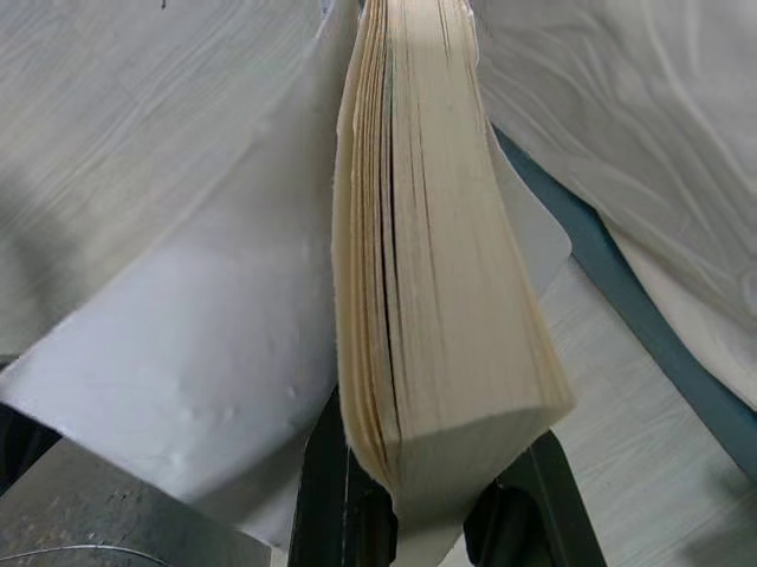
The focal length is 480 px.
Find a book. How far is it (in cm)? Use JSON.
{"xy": [453, 384], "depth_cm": 5.8}
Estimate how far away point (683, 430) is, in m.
0.613
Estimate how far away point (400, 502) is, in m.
0.064
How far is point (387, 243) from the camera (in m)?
0.066
